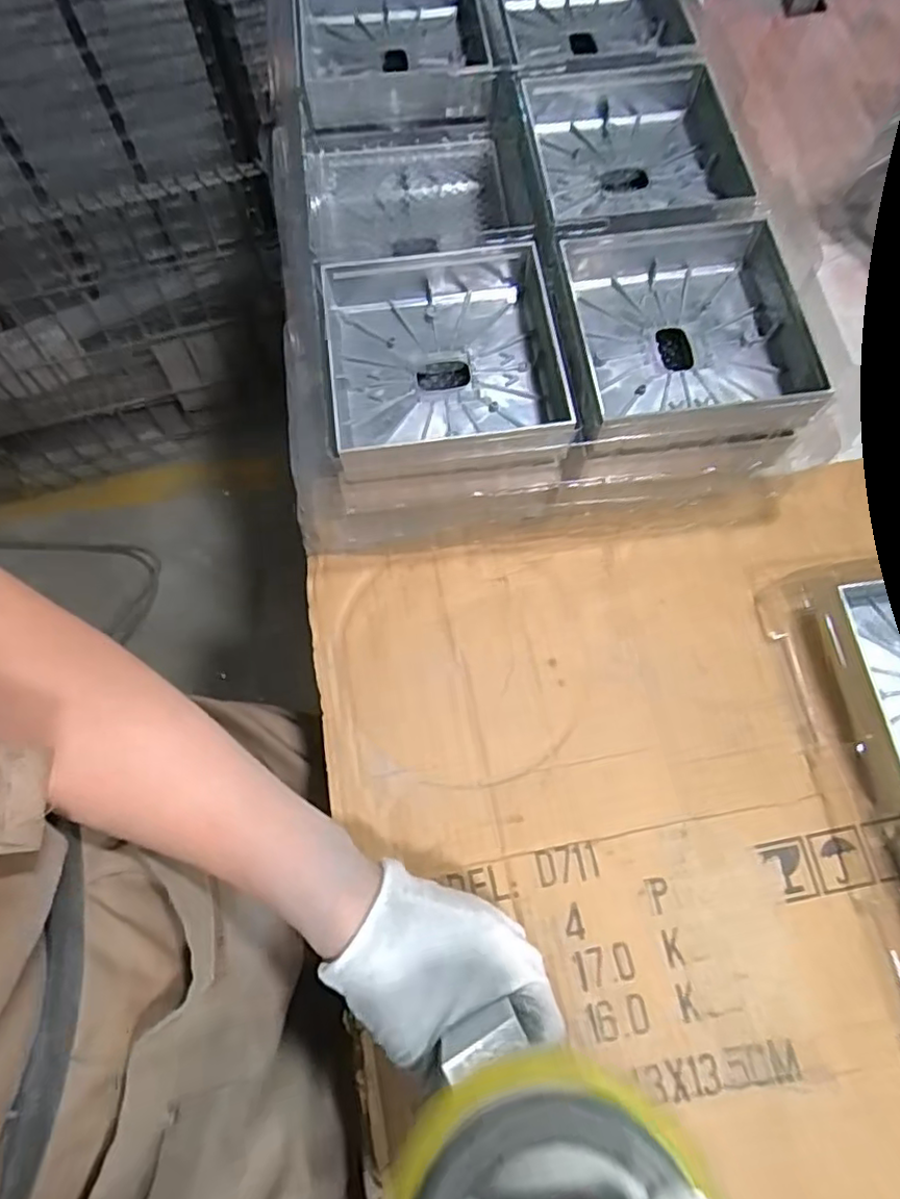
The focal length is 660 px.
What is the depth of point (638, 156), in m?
0.462
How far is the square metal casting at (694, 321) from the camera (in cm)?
41.0
